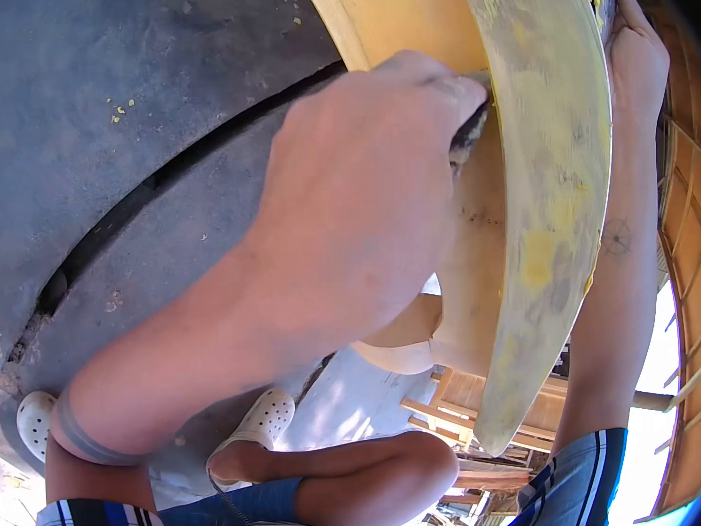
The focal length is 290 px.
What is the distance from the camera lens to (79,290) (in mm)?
261

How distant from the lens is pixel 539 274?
0.146m

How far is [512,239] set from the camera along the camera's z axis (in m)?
0.150

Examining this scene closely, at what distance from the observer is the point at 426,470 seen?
0.323m

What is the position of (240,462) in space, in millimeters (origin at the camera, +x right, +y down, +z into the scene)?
(-194, 375, 421)

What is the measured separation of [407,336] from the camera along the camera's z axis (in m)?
0.382

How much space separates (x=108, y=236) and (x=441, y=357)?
593mm

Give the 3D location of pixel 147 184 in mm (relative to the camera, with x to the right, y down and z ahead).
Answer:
(-388, -161, 450)

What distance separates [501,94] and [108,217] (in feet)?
1.908

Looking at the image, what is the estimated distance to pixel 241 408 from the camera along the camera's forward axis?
51.8 cm

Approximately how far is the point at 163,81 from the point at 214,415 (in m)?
0.619

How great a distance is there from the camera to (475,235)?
0.713 ft

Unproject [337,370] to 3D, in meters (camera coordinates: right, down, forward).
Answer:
(-0.034, 0.317, 0.819)

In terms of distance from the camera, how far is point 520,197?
12.9 cm

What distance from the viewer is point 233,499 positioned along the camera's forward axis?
1.017 feet
